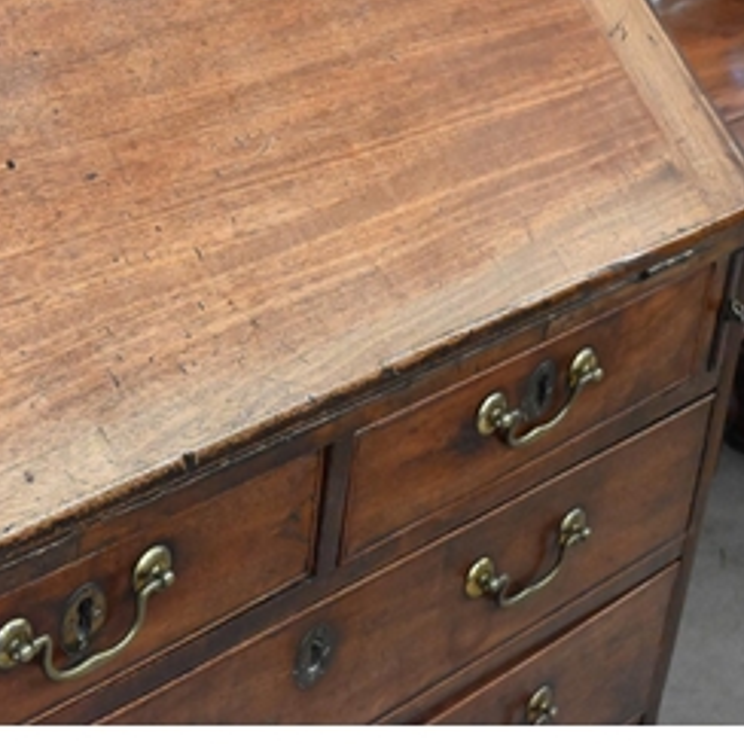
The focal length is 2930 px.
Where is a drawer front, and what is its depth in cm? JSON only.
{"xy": [437, 599], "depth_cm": 166.9}
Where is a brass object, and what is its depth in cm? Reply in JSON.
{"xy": [41, 644], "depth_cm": 140.9}
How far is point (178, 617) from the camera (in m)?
1.492
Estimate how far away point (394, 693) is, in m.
1.673
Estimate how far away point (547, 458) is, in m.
1.701
